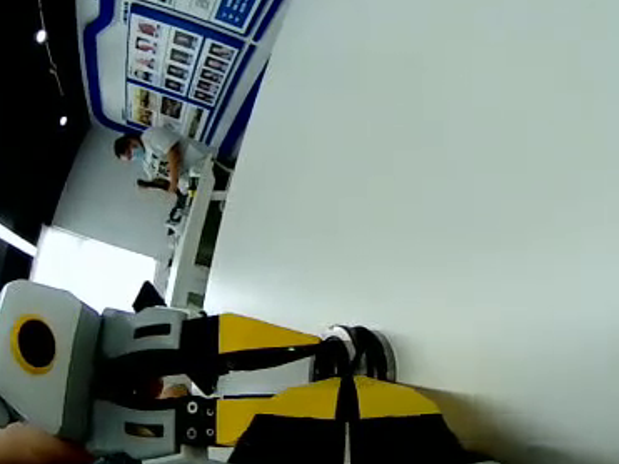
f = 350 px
Of the spot at pixel column 486, row 87 and the spot at pixel column 135, row 117, which one is farther from the camera? the spot at pixel column 135, row 117
Verify: the spot at pixel column 90, row 237 has smaller depth from the camera than the spot at pixel column 70, row 391. (Y/N) N
I want to know how far the spot at pixel column 104, row 151 is from the camera. 3.83 meters
distance from camera to the spot at pixel column 105, row 249? 3.69 meters
How far are the spot at pixel column 105, row 249 and the spot at pixel column 104, row 151 from each other? 1.22 meters
